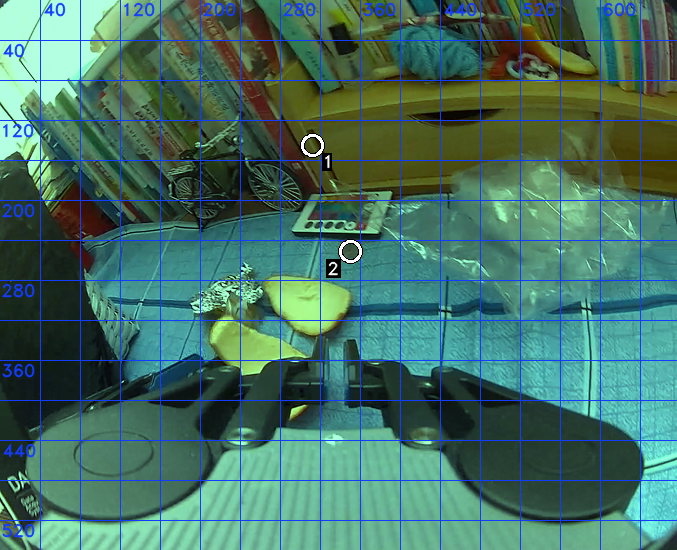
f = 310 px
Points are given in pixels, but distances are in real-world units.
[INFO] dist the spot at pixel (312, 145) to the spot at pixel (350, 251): 9.7 centimetres
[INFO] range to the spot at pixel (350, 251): 25.4 centimetres
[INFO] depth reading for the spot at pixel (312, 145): 25.6 centimetres
